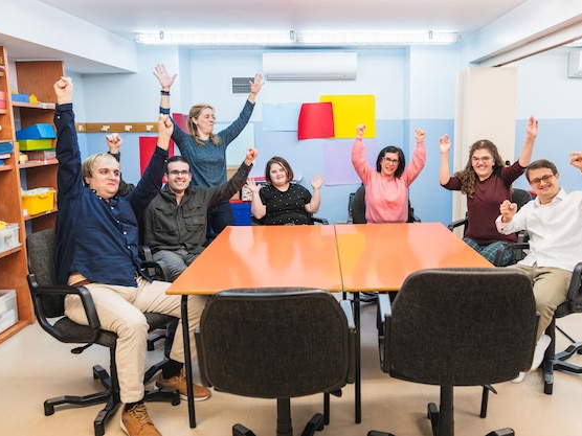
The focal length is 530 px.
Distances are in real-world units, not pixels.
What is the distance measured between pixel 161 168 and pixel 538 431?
237 centimetres

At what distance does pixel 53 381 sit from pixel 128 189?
4.49 ft

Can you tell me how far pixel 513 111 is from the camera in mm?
5083

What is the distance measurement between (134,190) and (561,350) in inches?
109

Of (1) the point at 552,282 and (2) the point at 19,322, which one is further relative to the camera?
(2) the point at 19,322

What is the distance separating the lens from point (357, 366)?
239 centimetres

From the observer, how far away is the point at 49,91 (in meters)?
4.63

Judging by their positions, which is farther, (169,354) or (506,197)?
(506,197)

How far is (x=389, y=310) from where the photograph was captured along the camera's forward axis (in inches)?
76.2

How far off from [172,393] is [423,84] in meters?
4.32

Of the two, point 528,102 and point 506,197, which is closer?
point 506,197

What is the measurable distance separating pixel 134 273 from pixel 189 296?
0.37m

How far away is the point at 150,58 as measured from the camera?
5.58 m

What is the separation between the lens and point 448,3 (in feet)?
13.2

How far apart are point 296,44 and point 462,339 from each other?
439 centimetres

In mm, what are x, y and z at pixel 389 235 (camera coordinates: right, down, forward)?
(613, 110, 3265)

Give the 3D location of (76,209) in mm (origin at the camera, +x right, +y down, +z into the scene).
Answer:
(-1087, -43, 2725)

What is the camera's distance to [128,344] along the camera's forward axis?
2479 mm

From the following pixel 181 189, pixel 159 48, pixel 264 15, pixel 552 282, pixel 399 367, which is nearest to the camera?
pixel 399 367

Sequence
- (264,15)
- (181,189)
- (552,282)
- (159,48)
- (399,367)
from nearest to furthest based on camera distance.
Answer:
1. (399,367)
2. (552,282)
3. (181,189)
4. (264,15)
5. (159,48)

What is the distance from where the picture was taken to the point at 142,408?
8.26ft

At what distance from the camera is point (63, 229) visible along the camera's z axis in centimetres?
271

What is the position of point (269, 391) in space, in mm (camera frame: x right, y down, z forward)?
(-72, 582, 1777)
